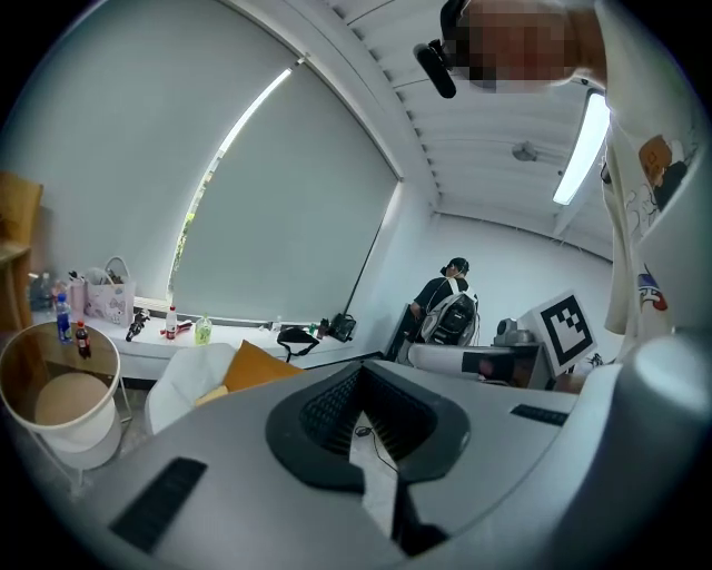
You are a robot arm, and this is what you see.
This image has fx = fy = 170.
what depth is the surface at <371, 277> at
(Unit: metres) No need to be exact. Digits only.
2.1
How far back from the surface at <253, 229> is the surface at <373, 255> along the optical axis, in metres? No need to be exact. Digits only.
1.1
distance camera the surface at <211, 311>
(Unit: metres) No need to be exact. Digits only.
1.0
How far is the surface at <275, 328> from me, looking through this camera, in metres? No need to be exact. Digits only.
1.3
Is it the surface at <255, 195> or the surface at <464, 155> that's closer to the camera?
surface at <255, 195>
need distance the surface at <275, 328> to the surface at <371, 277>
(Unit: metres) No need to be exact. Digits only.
1.3
